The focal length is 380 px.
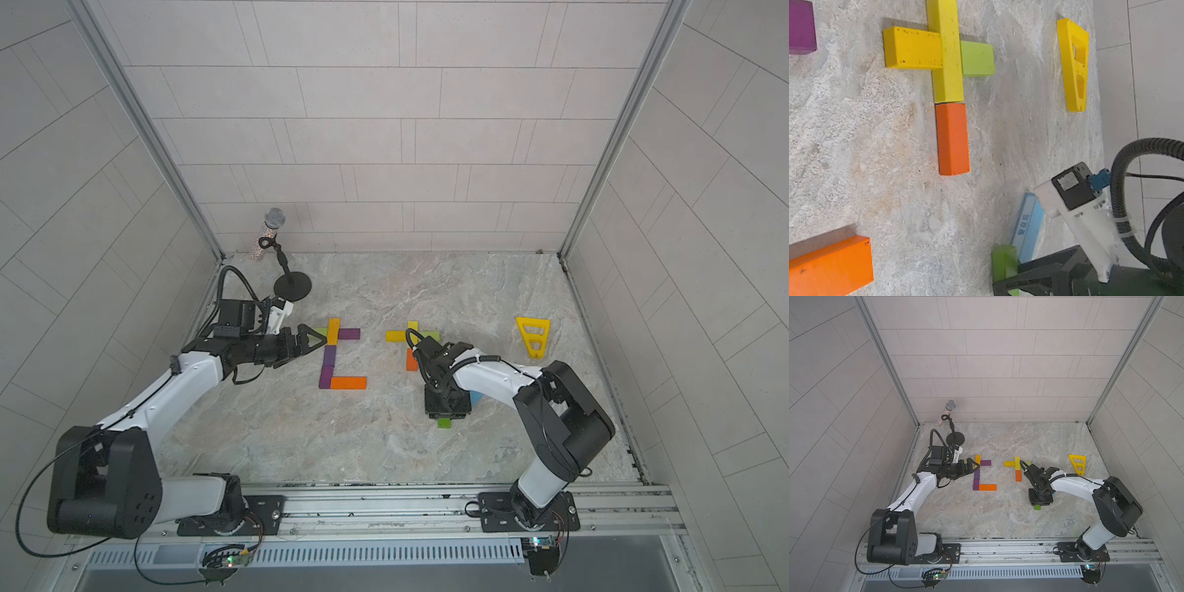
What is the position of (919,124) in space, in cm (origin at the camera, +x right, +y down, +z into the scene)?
(-5.8, -1.8, 31.1)

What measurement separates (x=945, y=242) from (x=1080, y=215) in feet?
0.424

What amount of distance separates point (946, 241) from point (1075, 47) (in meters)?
0.426

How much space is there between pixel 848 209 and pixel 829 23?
0.120 meters

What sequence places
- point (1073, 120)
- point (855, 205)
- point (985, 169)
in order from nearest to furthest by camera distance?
point (855, 205)
point (985, 169)
point (1073, 120)

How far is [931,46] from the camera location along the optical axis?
1.022ft

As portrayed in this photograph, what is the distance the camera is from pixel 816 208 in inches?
8.67

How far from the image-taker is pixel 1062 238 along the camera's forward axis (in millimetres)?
579

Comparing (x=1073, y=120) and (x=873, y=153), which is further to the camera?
(x=1073, y=120)

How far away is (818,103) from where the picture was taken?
8.75 inches

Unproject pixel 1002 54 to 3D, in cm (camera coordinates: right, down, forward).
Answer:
(1.4, -10.0, 44.6)

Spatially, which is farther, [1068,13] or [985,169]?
[1068,13]

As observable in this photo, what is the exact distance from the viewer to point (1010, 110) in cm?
45.7

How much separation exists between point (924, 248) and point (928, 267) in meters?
0.017

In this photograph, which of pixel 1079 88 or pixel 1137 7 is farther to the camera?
pixel 1137 7

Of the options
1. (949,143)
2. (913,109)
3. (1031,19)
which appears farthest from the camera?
(1031,19)

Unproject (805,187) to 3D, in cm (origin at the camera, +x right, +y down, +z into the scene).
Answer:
(-11.2, 2.4, 21.3)

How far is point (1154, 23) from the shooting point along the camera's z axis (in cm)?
78.6

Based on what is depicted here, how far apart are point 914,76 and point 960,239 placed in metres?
0.149

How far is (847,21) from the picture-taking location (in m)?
0.246

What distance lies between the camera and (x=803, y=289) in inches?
7.79

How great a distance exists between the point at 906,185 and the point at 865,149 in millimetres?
51

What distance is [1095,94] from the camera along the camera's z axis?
30.13 inches
